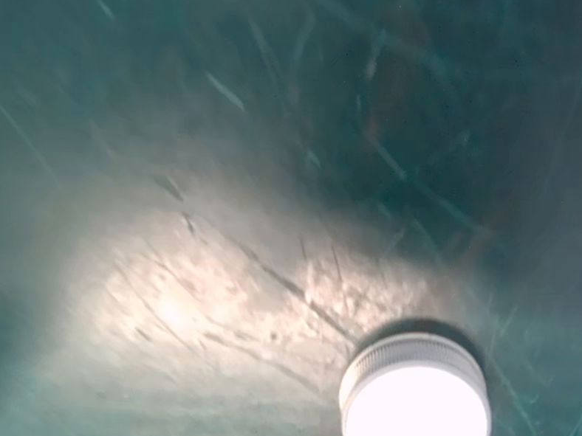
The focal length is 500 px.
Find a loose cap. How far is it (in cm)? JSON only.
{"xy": [414, 424], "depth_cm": 13.2}
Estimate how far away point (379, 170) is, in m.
0.12
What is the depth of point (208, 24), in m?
0.11
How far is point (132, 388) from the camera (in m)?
0.14
